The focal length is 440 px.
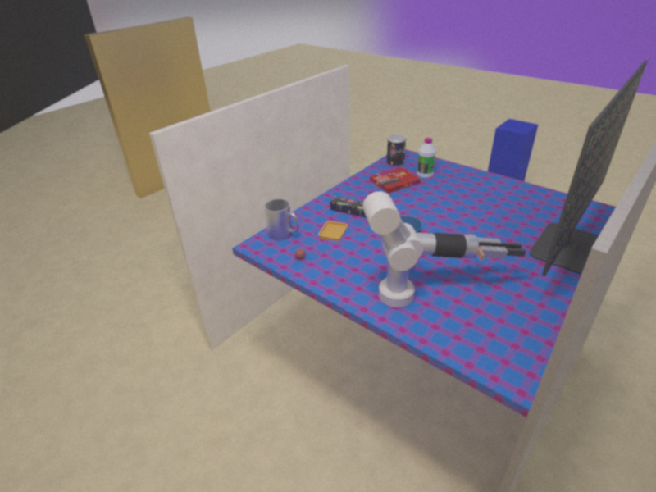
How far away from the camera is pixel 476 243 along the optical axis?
110.7cm

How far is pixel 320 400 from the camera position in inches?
66.87

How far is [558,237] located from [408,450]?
917 millimetres

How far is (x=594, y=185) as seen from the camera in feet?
4.10

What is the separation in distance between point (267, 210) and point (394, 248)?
0.47 meters

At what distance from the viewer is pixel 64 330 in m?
2.05

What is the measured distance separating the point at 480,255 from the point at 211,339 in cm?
123.9

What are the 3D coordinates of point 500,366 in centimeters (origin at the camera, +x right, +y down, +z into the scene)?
(38.1, 26.7, 98.1)

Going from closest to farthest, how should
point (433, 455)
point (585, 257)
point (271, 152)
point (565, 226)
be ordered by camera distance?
point (565, 226) → point (585, 257) → point (433, 455) → point (271, 152)

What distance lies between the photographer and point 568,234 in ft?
3.84

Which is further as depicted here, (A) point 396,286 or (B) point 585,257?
(B) point 585,257

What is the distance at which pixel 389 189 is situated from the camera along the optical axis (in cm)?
162.5

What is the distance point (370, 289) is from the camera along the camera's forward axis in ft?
3.95

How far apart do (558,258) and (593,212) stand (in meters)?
0.34

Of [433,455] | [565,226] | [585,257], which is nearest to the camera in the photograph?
[565,226]

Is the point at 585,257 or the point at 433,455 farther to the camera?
the point at 433,455

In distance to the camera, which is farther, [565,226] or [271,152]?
[271,152]

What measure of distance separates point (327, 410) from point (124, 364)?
89.1 centimetres

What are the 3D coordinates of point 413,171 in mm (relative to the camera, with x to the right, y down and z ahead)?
(341, -295, 1769)

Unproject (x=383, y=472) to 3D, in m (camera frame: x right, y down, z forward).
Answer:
(0.183, 0.748, 1.466)

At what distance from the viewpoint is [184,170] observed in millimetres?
1488

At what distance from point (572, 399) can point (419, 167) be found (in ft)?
3.43

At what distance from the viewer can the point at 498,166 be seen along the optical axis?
2518 millimetres
